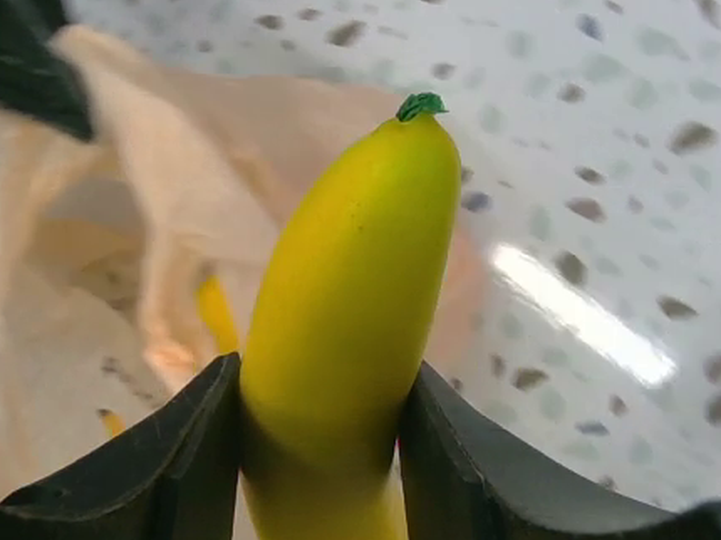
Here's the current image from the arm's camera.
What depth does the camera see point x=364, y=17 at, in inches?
Roughly 17.9 inches from the viewpoint.
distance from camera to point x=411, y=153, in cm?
It's 10.7 centimeters away.
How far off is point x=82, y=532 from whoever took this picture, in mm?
50 millimeters, roughly.
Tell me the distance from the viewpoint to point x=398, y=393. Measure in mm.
Looks like 126 millimeters.
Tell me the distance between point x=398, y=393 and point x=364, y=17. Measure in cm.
About 38.2 centimeters apart.
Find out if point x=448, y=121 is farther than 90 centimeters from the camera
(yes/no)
No.
